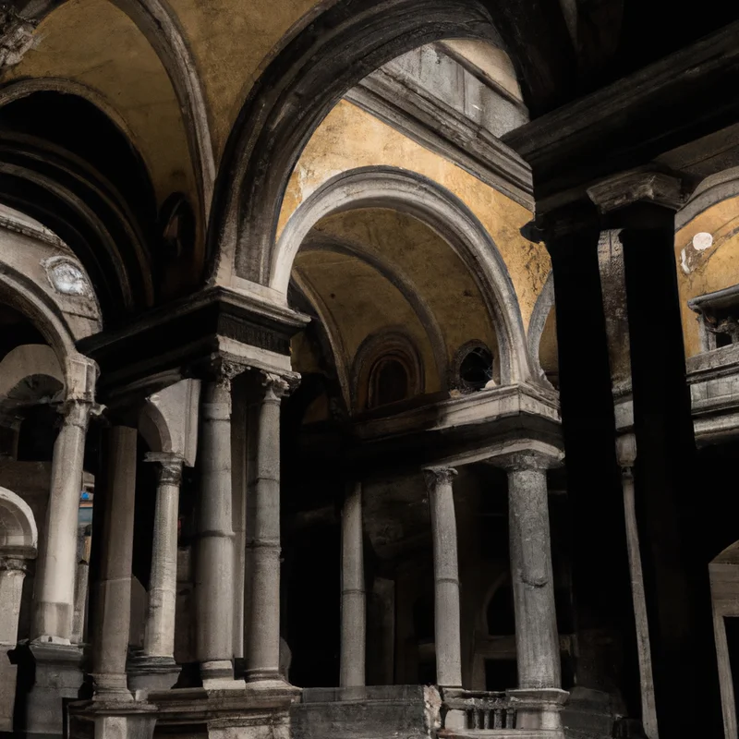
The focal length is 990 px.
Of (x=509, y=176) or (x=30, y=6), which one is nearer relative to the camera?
(x=30, y=6)

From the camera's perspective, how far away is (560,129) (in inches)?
229

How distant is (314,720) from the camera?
30.9 ft

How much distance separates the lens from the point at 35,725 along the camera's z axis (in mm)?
11445

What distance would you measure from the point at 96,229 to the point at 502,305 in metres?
5.18

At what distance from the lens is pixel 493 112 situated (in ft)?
43.6

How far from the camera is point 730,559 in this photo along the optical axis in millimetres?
10633

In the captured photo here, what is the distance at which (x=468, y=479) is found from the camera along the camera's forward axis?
15297 millimetres

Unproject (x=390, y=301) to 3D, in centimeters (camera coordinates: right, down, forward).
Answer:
(29, -96, 1399)

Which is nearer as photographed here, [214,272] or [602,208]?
[602,208]

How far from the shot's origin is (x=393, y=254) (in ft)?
43.3

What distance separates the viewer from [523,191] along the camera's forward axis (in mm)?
13305

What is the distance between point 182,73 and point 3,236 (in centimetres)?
603

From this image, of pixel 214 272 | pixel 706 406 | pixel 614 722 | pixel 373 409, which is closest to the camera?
pixel 614 722

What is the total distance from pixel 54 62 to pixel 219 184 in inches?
70.8

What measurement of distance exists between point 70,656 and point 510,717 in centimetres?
534

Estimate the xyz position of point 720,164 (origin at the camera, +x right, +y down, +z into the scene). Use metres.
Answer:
(1.99, -1.16, 5.65)

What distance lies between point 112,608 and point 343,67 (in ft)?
17.6

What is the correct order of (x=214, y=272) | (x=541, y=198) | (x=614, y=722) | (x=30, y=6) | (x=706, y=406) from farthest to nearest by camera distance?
(x=706, y=406) → (x=214, y=272) → (x=30, y=6) → (x=541, y=198) → (x=614, y=722)

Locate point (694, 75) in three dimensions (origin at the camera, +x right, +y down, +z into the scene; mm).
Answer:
(1734, -1571, 5309)

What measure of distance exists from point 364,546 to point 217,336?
6.79 metres

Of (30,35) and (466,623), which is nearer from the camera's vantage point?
(30,35)

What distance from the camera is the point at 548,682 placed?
11703 mm
